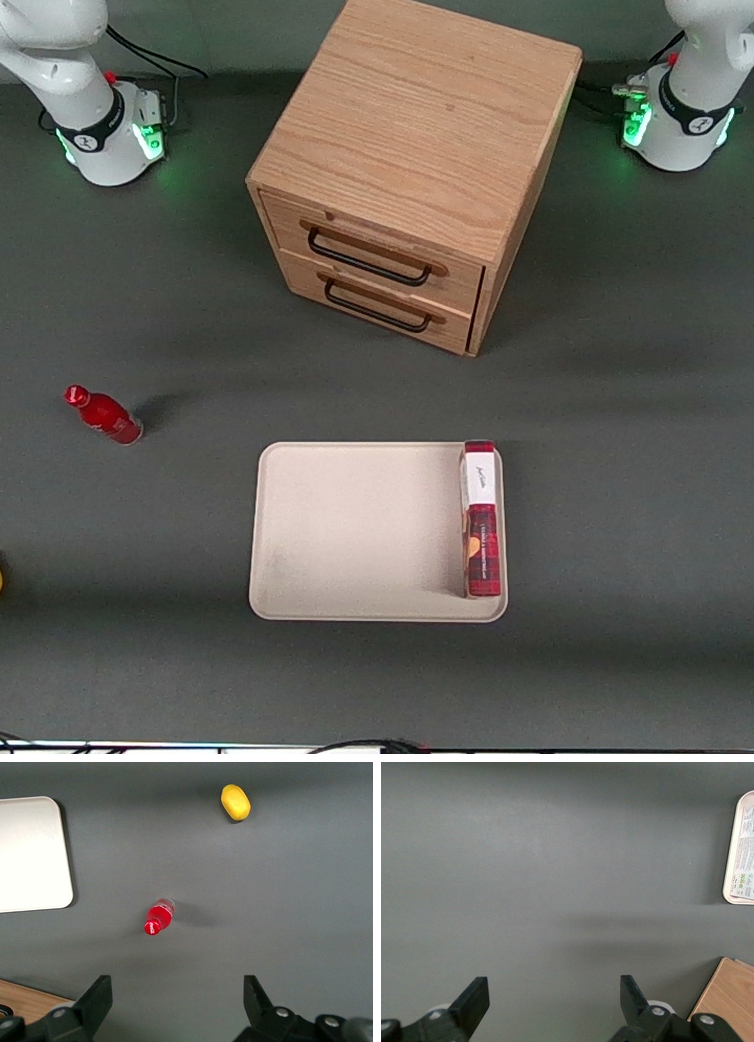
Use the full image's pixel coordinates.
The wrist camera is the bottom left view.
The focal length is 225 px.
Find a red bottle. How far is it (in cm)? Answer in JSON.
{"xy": [159, 918], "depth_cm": 42.5}
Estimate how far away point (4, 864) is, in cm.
56.2
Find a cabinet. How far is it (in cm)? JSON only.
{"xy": [24, 1004], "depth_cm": 55.5}
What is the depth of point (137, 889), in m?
0.57
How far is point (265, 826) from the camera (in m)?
0.55
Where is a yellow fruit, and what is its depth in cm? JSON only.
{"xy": [235, 802], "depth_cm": 49.1}
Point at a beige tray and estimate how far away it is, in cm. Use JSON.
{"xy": [28, 855], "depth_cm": 55.9}
